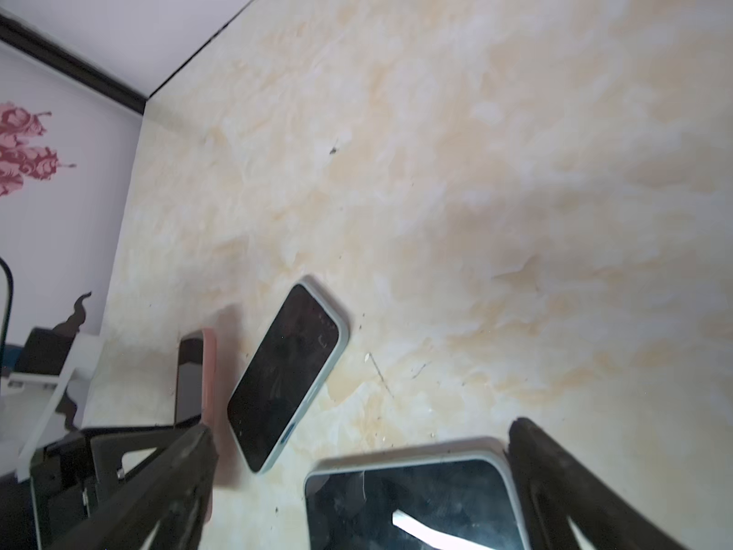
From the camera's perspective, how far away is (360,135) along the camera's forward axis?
0.27 metres

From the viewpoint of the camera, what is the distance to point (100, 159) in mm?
621

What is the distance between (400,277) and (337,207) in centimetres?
9.1

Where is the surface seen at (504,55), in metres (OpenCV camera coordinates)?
(0.096, -0.144, 0.211)

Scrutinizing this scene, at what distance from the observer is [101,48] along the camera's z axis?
56.3 centimetres

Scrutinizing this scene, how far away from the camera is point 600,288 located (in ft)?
0.53

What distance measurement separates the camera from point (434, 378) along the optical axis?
203 mm

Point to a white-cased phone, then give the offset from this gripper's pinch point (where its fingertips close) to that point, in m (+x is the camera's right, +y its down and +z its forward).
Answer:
[409, 500], offset (0.028, 0.079, 0.093)

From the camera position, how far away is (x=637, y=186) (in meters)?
0.16

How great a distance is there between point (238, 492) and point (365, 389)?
0.17 meters

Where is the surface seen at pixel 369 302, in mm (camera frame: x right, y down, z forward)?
(1, 19, 240)

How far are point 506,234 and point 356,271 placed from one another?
4.53 inches

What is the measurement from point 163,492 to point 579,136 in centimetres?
23.6

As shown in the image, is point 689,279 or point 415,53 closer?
point 689,279

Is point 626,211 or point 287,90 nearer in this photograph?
point 626,211

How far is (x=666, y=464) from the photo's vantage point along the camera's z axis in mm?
141

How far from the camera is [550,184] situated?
183 millimetres

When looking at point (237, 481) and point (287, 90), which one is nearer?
point (237, 481)
